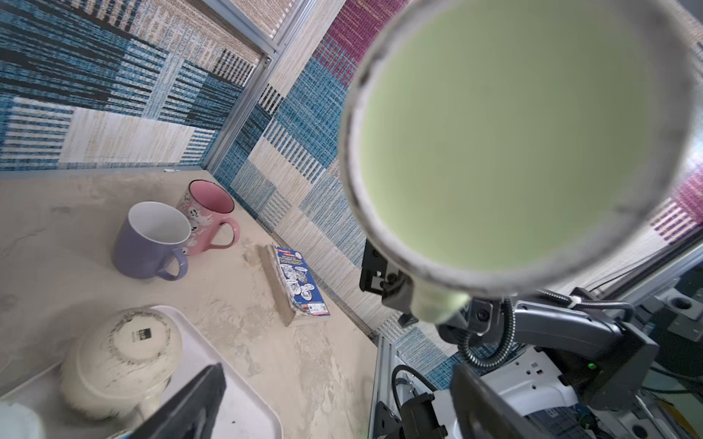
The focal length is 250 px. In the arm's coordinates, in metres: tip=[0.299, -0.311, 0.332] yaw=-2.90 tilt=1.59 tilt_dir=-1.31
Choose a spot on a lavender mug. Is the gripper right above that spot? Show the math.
Lavender mug: pixel (147, 249)
Spot straight below the gripper: below the image
Offset right in the image ≈ -0.154 m
Offset up in the image ≈ 0.234 m
Image right, in the arm's axes = (cos(yaw), sin(yaw)) = (cos(-2.90), sin(-2.90)) = (-0.971, -0.239)
Image up, in the arm's axes = (-sin(yaw), cos(yaw)) = (0.239, -0.971)
Move = offset right × image right + offset up × image up = -0.154 × (-0.971, -0.239) + 0.234 × (0.239, -0.971) = (0.205, -0.190) m
New position = tip + move = (0.299, -0.311) + (0.205, -0.190) = (0.504, -0.501) m
Length of the move = √(0.205² + (-0.190)²) = 0.280 m
Lined up (within 0.02 m)? 0.280 ≥ 0.02, so no
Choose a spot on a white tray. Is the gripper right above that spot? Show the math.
White tray: pixel (245, 409)
Spot straight below the gripper: below the image
Offset right in the image ≈ 0.075 m
Offset up in the image ≈ 0.140 m
Image right, in the arm's axes = (cos(yaw), sin(yaw)) = (cos(-2.90), sin(-2.90)) = (-0.971, -0.239)
Image up, in the arm's axes = (-sin(yaw), cos(yaw)) = (0.239, -0.971)
Move = offset right × image right + offset up × image up = 0.075 × (-0.971, -0.239) + 0.140 × (0.239, -0.971) = (-0.039, -0.154) m
New position = tip + move = (0.299, -0.311) + (-0.039, -0.154) = (0.260, -0.465) m
Length of the move = √((-0.039)² + (-0.154)²) = 0.159 m
Lined up (within 0.02 m)? 0.159 ≥ 0.02, so no
